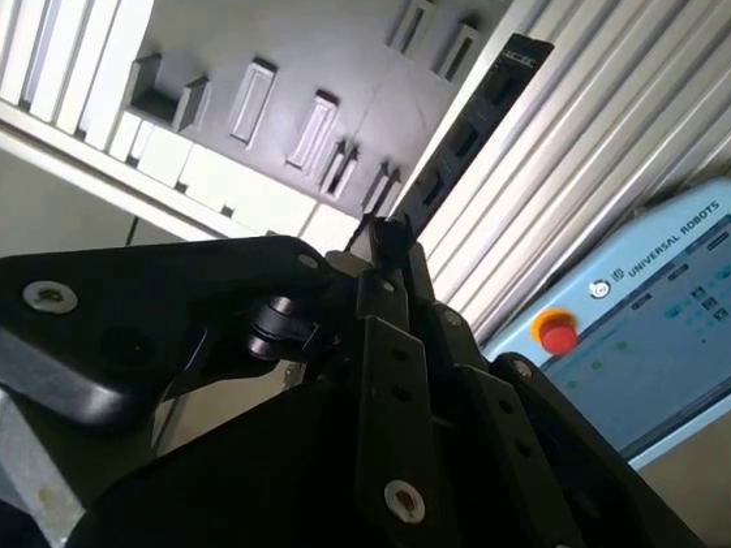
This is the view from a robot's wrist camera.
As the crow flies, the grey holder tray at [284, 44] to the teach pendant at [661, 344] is 39 cm.
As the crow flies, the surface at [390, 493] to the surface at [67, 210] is 44 cm.
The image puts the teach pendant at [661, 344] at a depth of 44 cm.
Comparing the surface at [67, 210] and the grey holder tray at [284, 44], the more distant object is the surface at [67, 210].
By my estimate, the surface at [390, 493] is 6 cm from the camera.
